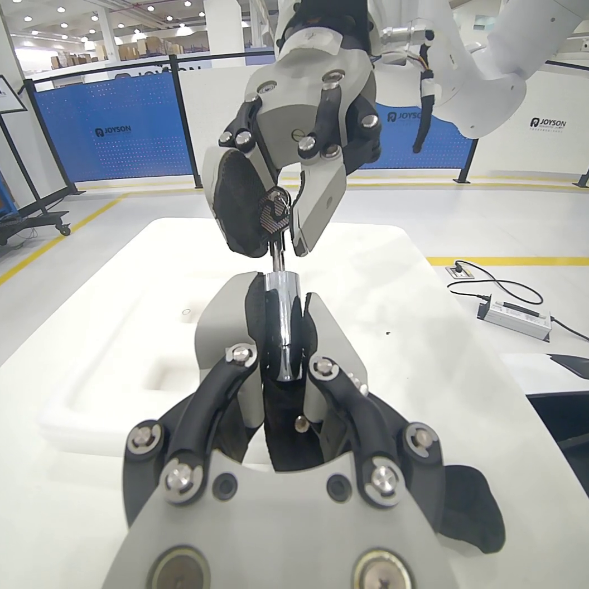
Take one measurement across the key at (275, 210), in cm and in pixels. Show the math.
True span ≈ 2.4 cm
Endpoints: (275, 186), (275, 233)
Apparent span = 233 − 186 = 47 px
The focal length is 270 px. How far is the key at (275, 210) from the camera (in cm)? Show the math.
Distance = focal length × true span ÷ apparent span = 270 × 2.4 ÷ 47 = 13.8 cm
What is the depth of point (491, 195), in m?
2.537
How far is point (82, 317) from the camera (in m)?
0.366
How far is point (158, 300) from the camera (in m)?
0.345
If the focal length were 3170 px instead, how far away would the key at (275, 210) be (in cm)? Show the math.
Distance = focal length × true span ÷ apparent span = 3170 × 2.4 ÷ 47 = 161.9 cm
